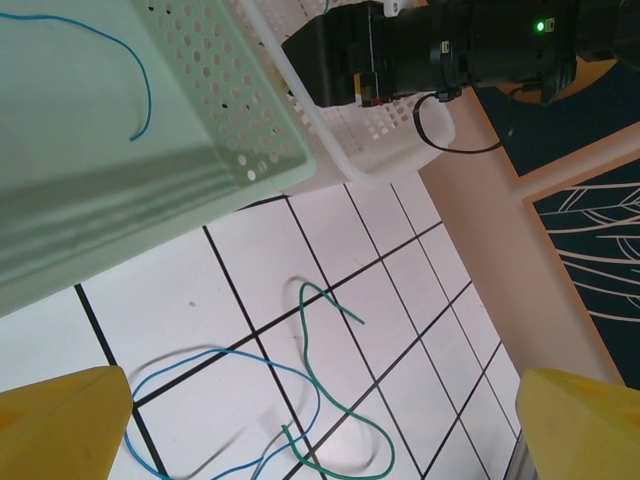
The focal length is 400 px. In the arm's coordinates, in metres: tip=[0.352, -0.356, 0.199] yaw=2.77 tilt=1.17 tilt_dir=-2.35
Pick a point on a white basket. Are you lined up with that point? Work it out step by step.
White basket: pixel (367, 145)
Where the gripper would land, going straight down: (88, 438)
Offset right in the image ≈ 0.227 m
Offset up in the image ≈ 0.349 m
Image right, in the arm's axes = (cos(yaw), sin(yaw)) = (cos(2.77), sin(2.77)) = (-0.932, 0.363)
Image up, in the arm's axes = (-sin(yaw), cos(yaw)) = (-0.363, -0.932)
Move = offset right · image right + offset up · image up = 0.227 · (-0.932, 0.363) + 0.349 · (-0.363, -0.932) = (-0.338, -0.243) m
Goal = tip + move = (0.352, -0.356) + (-0.338, -0.243) = (0.014, -0.599) m
Length of the move = √((-0.338)² + (-0.243)²) = 0.416 m
Lined up (within 0.02 m)? 0.416 ≥ 0.02, so no
